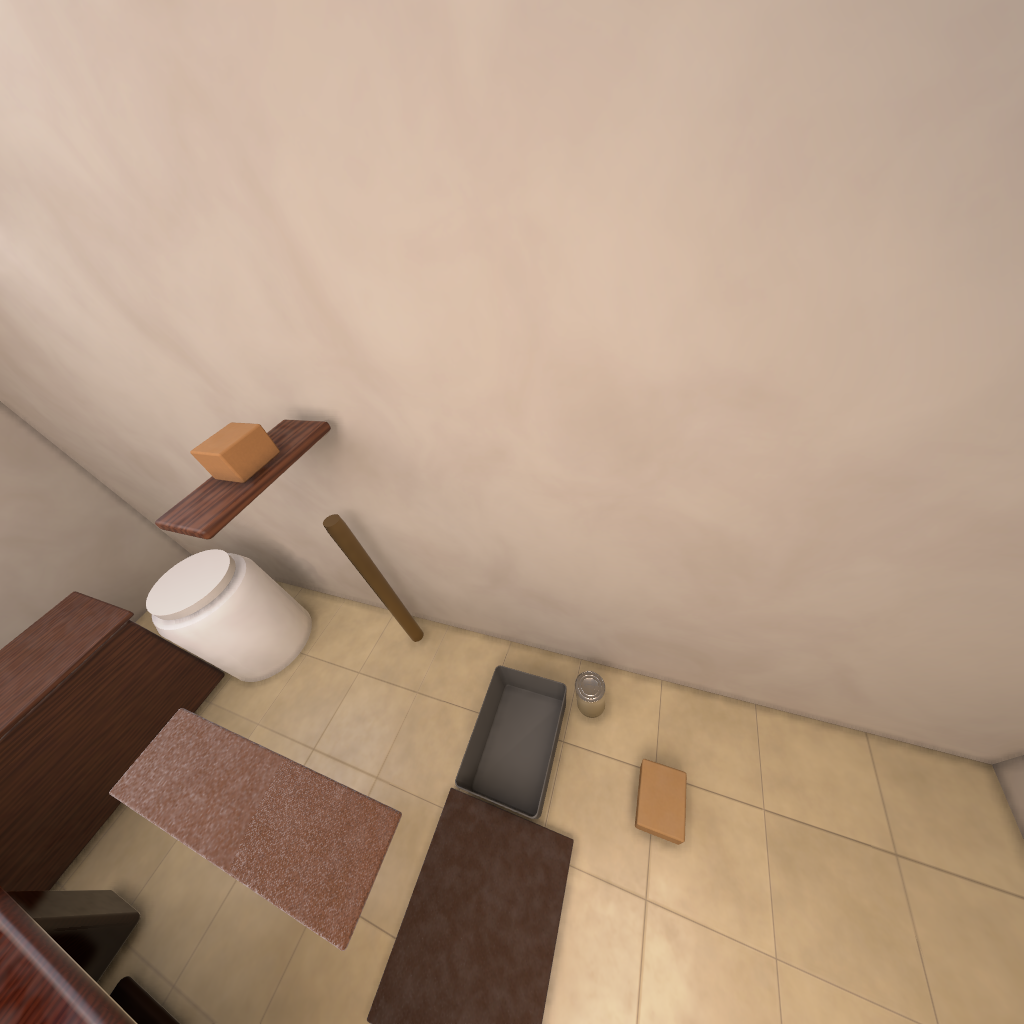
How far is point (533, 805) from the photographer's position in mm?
1429

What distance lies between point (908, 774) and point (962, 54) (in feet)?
6.29

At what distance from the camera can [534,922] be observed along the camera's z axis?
1.20 meters

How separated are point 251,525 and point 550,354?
188.8 cm

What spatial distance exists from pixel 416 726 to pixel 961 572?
6.128ft

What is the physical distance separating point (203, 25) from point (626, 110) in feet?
2.15

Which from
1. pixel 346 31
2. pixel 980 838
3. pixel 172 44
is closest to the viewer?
pixel 346 31

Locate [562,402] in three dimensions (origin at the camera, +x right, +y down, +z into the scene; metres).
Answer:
(0.112, -0.242, 0.829)

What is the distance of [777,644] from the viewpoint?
1205 mm

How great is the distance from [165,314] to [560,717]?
183.6 cm

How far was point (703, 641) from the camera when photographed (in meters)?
1.33

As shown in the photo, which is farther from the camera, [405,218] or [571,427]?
[571,427]

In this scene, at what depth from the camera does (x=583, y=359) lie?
744 millimetres

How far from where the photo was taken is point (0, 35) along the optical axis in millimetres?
668

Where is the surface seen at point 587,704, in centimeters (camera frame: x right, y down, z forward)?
(30.1, 76.9, 149.5)

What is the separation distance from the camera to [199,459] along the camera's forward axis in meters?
0.90

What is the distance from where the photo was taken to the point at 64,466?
206.7 centimetres

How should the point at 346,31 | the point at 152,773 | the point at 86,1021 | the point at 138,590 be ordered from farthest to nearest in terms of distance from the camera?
the point at 138,590 > the point at 152,773 > the point at 86,1021 > the point at 346,31

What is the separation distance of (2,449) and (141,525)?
0.69m

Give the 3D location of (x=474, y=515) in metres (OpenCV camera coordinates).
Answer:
(-0.124, 0.012, 1.239)

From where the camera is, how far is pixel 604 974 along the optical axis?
1123 millimetres

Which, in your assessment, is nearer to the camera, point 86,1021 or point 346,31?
point 346,31

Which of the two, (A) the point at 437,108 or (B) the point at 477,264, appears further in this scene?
(B) the point at 477,264
